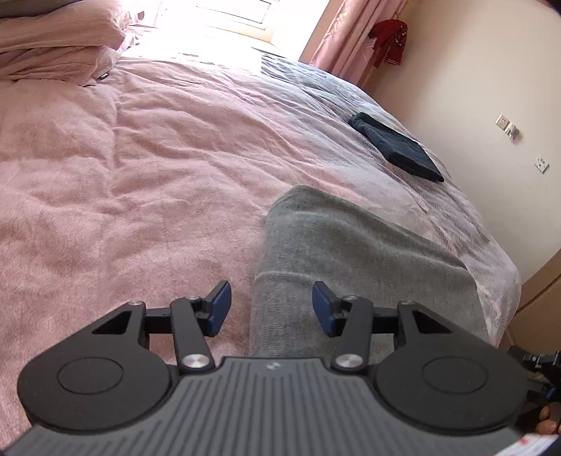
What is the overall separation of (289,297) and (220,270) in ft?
0.254

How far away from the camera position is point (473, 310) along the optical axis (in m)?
0.233

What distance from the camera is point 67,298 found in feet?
0.498

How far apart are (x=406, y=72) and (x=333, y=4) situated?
0.846m

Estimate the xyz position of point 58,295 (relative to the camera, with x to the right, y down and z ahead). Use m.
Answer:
(-0.170, 0.057, 0.149)

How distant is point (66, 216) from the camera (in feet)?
0.660

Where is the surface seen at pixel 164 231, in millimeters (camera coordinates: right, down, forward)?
(-108, 8, 244)

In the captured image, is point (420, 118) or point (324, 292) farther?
point (420, 118)

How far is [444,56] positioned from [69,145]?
7.635 feet

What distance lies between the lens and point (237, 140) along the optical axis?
1.444 feet

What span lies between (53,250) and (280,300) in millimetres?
201

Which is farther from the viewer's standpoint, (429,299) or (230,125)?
(230,125)

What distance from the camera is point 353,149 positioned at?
2.040ft

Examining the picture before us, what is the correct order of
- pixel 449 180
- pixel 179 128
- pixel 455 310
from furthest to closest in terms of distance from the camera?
pixel 449 180, pixel 179 128, pixel 455 310

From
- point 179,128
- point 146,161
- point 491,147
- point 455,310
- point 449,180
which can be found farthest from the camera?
point 491,147

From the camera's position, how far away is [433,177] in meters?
0.753

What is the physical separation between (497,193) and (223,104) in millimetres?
1742

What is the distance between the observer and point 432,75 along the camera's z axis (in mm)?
1553

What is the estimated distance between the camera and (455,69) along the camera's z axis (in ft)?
4.460

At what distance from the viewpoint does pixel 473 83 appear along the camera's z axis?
1264mm

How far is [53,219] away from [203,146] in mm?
261

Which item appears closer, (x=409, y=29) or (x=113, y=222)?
(x=113, y=222)

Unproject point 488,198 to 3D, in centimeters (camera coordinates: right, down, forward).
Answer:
(143.3, -16.6, 129.5)
